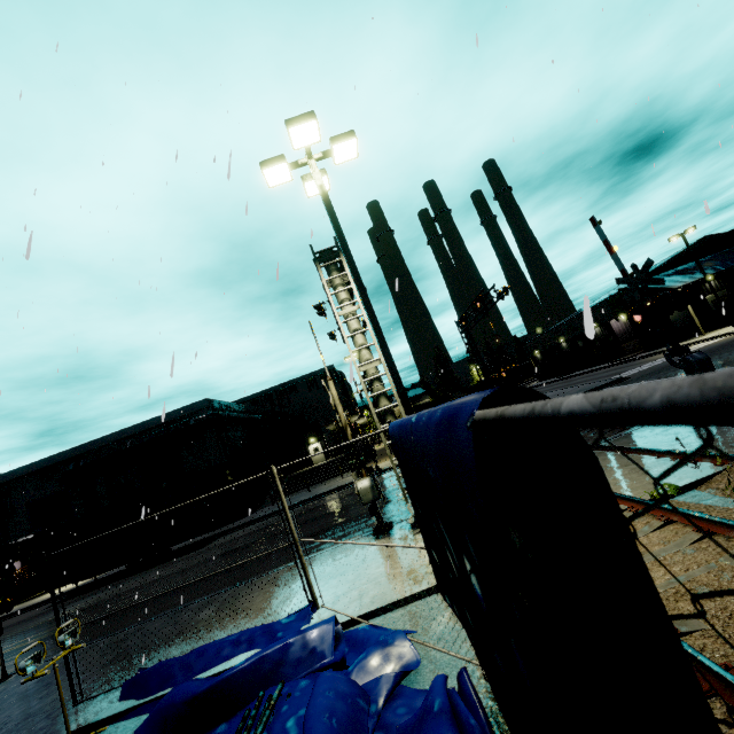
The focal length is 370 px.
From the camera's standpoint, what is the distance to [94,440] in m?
31.6

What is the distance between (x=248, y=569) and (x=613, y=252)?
18.2 metres

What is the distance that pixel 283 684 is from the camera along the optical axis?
524 centimetres

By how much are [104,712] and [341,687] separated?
5570 millimetres

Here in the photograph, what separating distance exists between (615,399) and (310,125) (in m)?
9.47

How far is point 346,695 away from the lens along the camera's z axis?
14.4 feet

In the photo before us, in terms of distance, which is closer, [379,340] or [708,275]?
[379,340]

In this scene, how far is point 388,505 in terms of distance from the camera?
53.0 feet

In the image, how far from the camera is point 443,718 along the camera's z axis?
3.44 m

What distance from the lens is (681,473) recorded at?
7551 mm

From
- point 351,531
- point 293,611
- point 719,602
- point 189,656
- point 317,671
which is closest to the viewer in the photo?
point 719,602

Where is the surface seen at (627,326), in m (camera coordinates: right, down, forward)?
(33.95, -5.30, 47.75)

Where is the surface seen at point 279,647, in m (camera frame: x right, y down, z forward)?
(-1.41, 4.50, 5.89)

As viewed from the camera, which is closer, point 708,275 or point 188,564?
point 188,564

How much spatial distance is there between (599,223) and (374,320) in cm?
1072

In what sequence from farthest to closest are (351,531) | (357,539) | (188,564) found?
(188,564)
(351,531)
(357,539)

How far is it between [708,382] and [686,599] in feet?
19.5

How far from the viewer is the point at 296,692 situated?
206 inches

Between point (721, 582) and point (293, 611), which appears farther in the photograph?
point (293, 611)

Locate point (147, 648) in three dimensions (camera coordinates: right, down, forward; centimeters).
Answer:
(-547, 701, 914)

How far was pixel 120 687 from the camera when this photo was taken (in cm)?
752

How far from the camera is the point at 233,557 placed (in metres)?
17.5

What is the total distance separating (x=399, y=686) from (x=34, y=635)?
70.8ft
